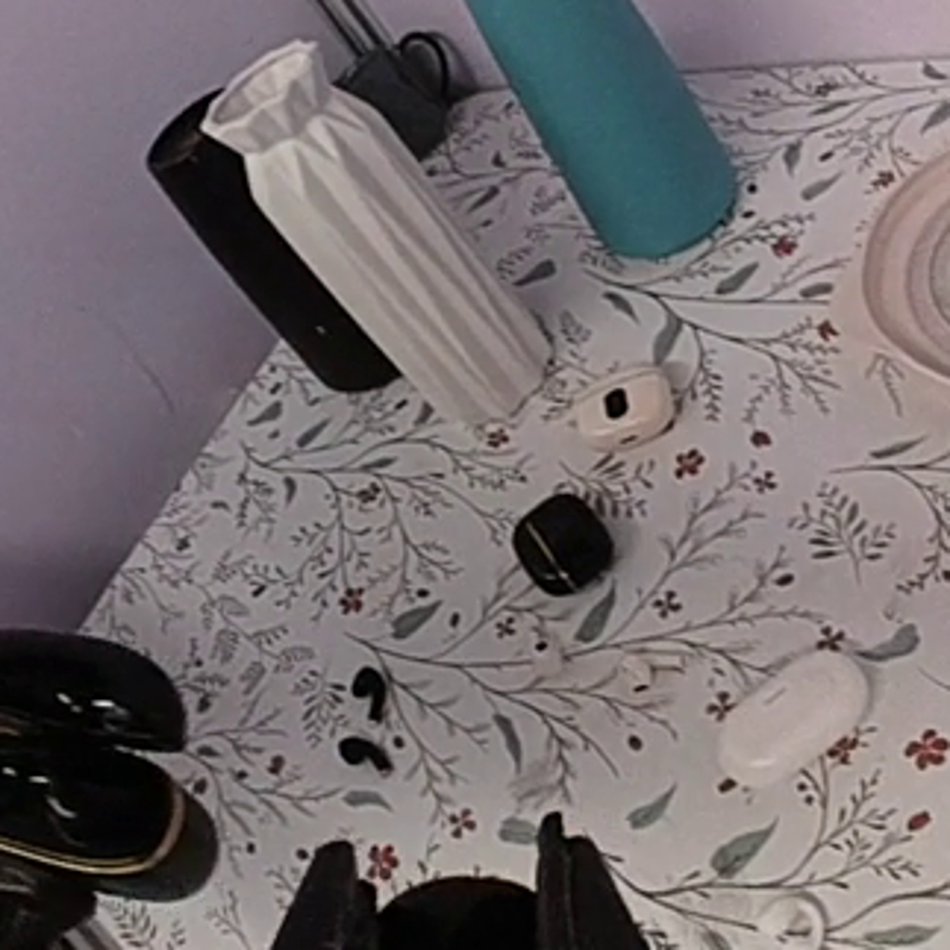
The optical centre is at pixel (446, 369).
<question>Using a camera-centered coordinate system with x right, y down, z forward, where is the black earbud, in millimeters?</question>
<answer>(-43, 194, 483)</answer>
